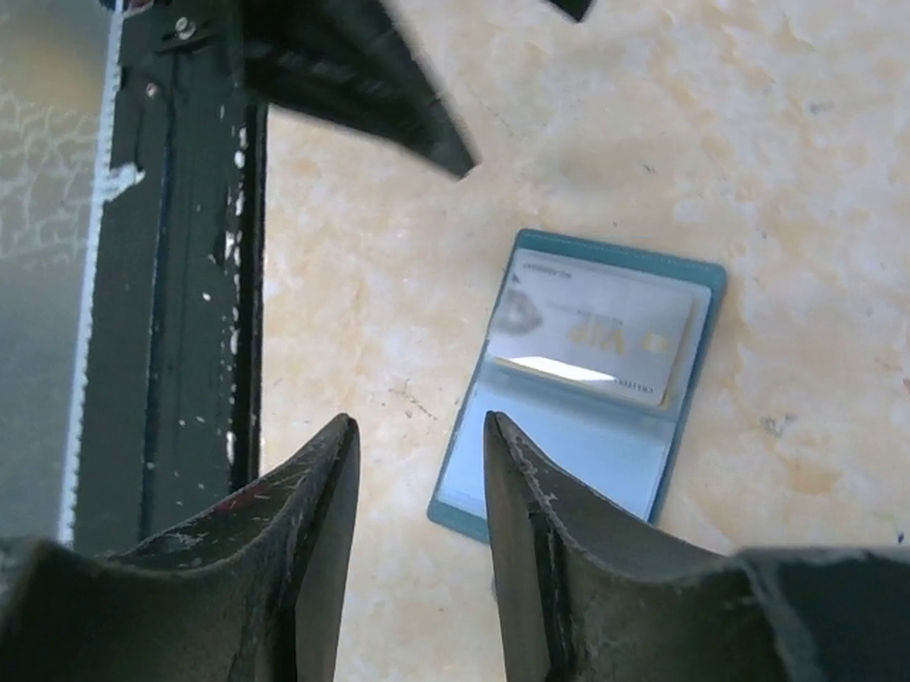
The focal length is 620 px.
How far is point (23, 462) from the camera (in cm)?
40.5
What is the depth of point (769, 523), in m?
0.26
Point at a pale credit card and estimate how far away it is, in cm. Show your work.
Pixel: (589, 323)
Opposite edges: (501, 297), (678, 349)
Span in pixels = sqrt((678 - 501)^2 + (349 - 297)^2) = 184 px
Physical span ≈ 8.8 cm
Depth = focal length * physical span / span in pixels = 620 * 8.8 / 184 = 29.7 cm
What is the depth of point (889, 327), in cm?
26.3
